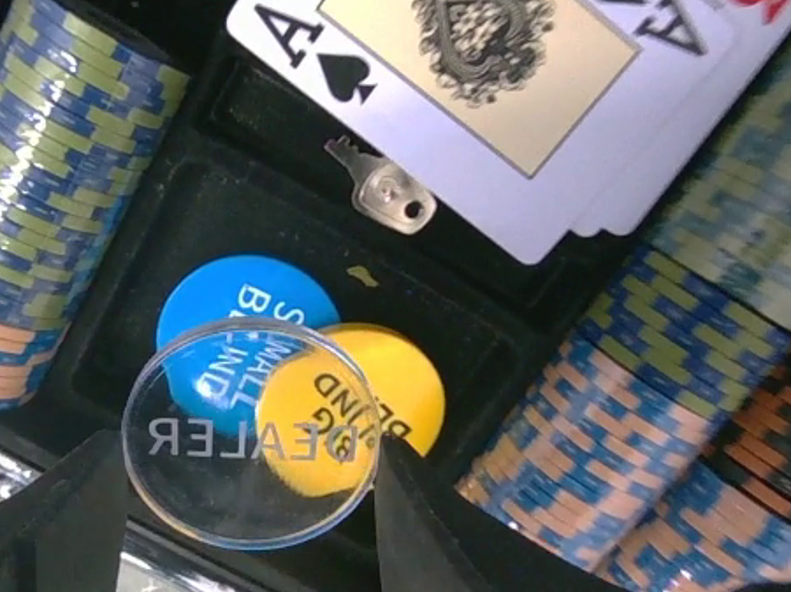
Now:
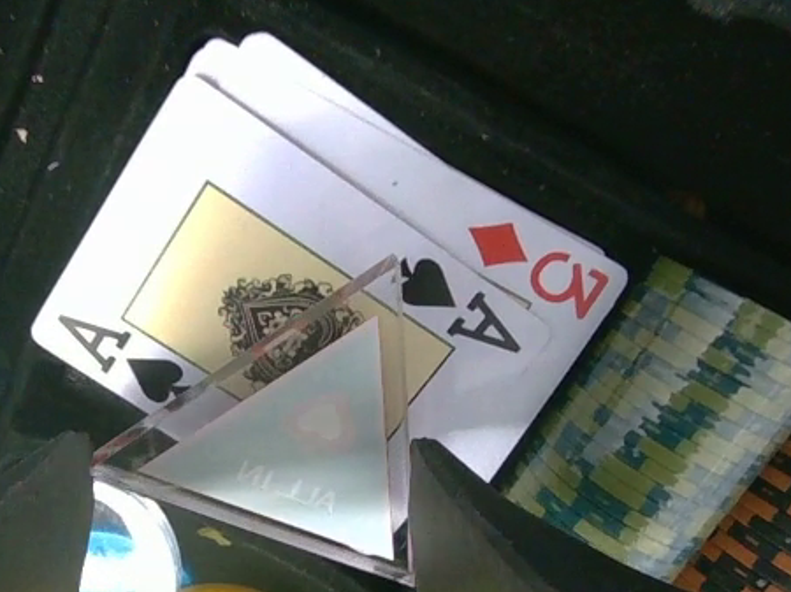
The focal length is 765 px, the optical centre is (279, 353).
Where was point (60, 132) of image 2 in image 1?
out of view
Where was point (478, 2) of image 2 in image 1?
out of view
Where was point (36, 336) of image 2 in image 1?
[230, 26]
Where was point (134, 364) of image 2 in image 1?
[323, 59]
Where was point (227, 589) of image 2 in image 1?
[369, 328]
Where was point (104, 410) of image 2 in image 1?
[289, 109]
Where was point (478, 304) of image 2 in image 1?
[670, 2]
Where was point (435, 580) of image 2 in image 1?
on the gripper
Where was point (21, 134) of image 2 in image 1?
out of view
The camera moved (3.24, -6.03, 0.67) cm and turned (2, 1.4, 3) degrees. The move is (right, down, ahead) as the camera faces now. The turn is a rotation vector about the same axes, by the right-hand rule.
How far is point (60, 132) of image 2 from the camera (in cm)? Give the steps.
In image 1: out of view, so can't triangulate
Depth by eye: about 16.3 cm
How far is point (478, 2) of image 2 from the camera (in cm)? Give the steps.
In image 1: out of view, so can't triangulate
Depth by eye: about 12.3 cm
